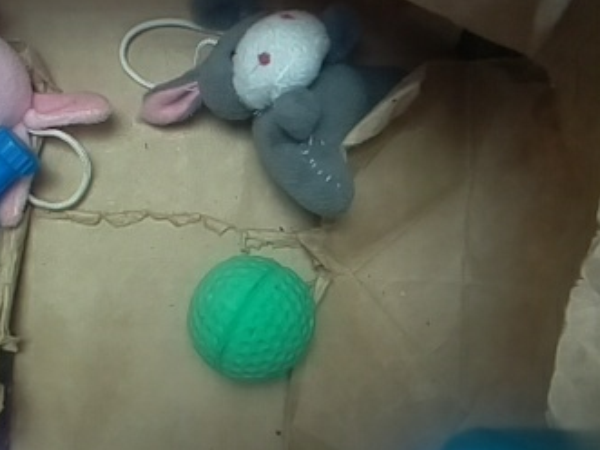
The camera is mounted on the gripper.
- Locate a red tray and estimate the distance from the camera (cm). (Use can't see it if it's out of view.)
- can't see it
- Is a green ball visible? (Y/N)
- Y
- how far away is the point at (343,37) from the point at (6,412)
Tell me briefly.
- A string stretched from the point at (6,412) to the point at (343,37) would measure 16.6 cm.
